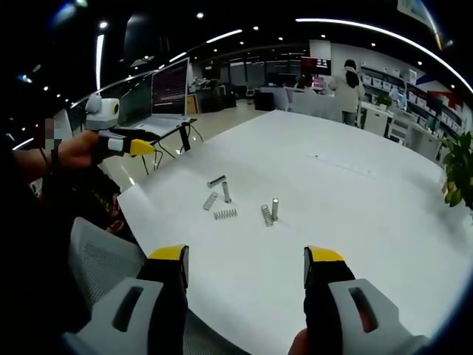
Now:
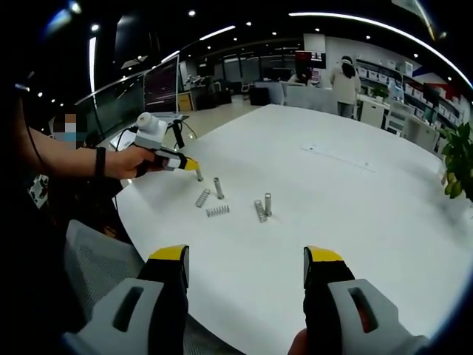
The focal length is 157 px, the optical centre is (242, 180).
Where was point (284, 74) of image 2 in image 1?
[290, 79]
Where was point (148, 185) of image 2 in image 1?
[153, 185]
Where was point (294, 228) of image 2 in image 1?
[299, 232]
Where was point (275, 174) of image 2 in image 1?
[281, 179]
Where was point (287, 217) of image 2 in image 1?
[293, 222]
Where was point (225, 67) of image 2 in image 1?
[231, 71]
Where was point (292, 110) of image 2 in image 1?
[297, 117]
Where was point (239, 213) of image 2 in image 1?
[246, 217]
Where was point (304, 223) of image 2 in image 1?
[308, 228]
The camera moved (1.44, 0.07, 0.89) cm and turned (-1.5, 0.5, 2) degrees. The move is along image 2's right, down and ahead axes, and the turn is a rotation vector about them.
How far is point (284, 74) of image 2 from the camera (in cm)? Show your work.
In image 1: (290, 79)
Lens distortion: too large to triangulate
Depth ≈ 410.6 cm
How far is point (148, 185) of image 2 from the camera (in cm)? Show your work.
In image 1: (153, 185)
Lens distortion: too large to triangulate
Depth ≈ 45.9 cm
